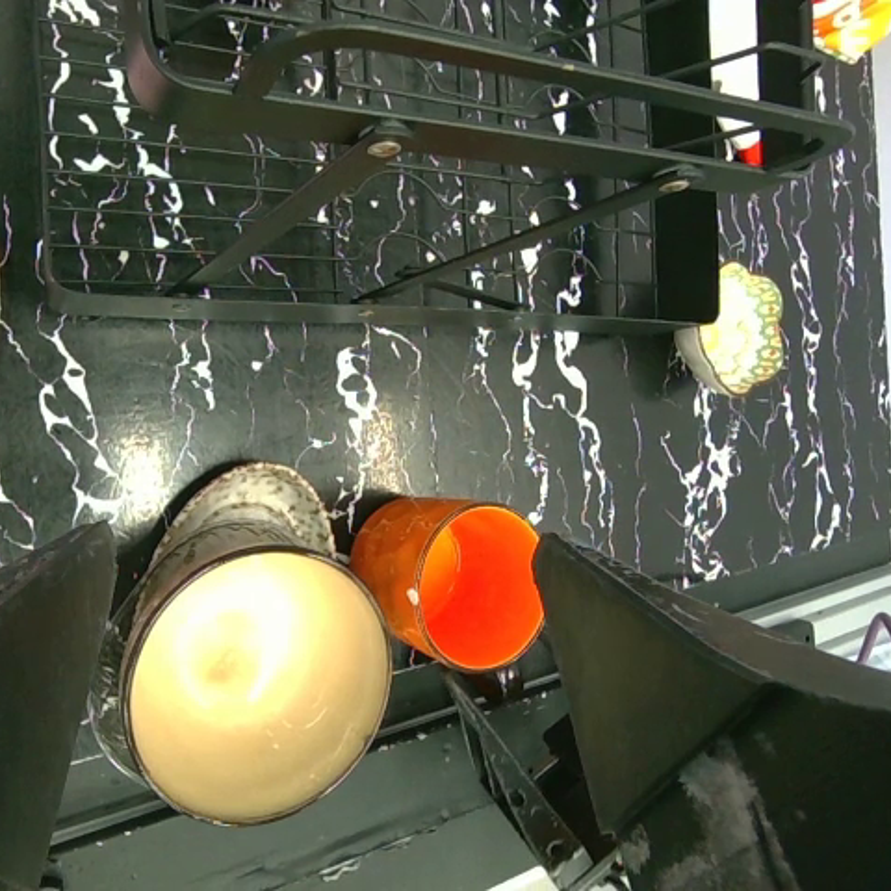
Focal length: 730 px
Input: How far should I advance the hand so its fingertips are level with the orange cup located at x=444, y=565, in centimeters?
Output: 15.4 centimeters
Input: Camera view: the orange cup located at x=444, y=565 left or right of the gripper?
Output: right
